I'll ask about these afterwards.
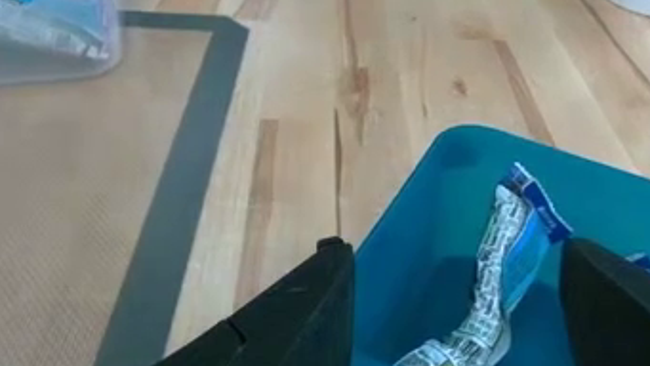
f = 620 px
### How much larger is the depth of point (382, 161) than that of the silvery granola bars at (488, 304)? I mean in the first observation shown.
about 12.6 centimetres

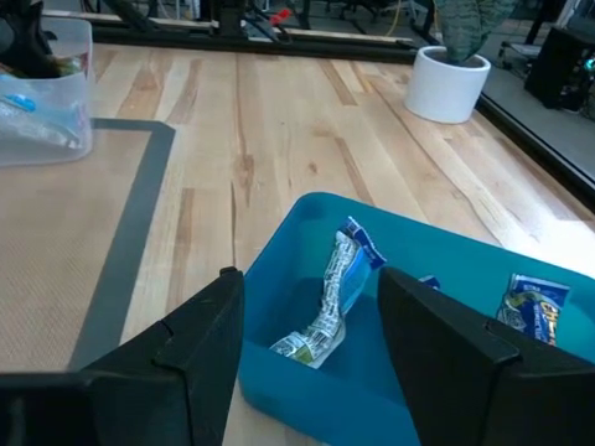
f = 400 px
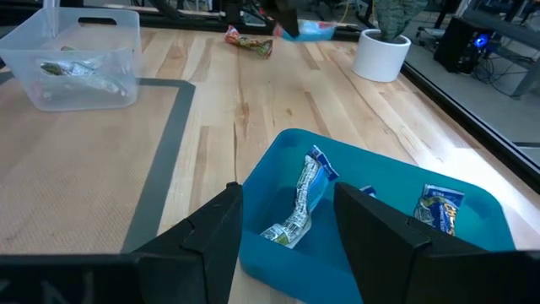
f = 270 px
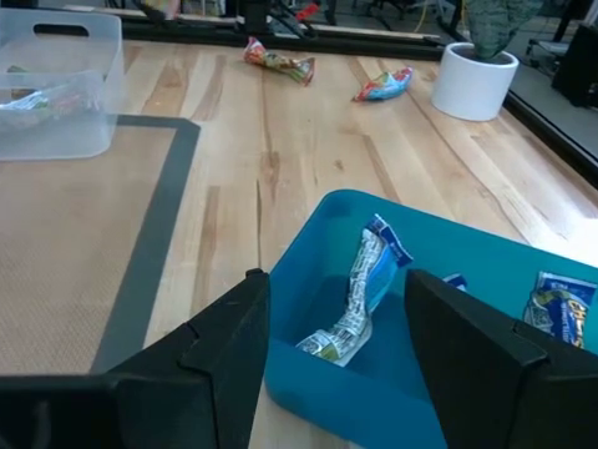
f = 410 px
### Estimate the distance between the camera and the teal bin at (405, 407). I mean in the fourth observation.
about 16.4 centimetres

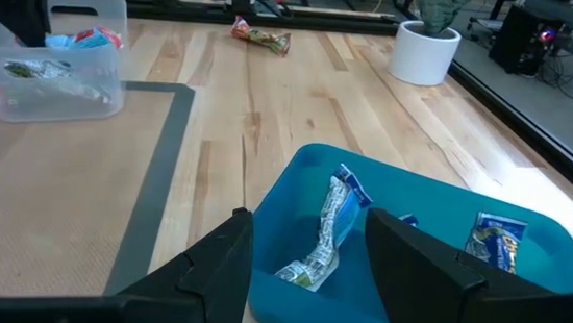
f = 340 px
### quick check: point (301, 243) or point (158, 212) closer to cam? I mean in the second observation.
point (301, 243)

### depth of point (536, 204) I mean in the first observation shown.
about 24.3 centimetres

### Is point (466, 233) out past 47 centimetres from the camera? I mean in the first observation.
no

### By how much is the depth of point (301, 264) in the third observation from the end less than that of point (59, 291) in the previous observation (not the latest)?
8.9 centimetres

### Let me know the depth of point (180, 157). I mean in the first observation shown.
about 34.5 centimetres

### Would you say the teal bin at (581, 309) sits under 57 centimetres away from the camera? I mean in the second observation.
yes

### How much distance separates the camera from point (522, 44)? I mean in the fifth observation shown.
about 302.9 centimetres

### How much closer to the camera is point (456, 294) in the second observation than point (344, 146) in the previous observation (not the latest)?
18.9 centimetres

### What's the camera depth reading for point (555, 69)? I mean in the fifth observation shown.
about 312.1 centimetres

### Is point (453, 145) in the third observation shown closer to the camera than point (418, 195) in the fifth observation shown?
no

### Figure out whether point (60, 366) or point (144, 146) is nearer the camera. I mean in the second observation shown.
point (60, 366)

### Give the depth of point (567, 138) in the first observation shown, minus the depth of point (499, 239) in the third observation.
17.8 centimetres

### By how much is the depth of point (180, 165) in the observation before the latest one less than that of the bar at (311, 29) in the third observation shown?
10.5 centimetres

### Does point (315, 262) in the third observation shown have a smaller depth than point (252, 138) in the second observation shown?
yes

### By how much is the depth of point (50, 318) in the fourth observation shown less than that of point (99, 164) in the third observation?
4.6 centimetres

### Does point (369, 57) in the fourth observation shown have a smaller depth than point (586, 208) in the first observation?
no

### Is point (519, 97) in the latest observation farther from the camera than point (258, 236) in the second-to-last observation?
yes

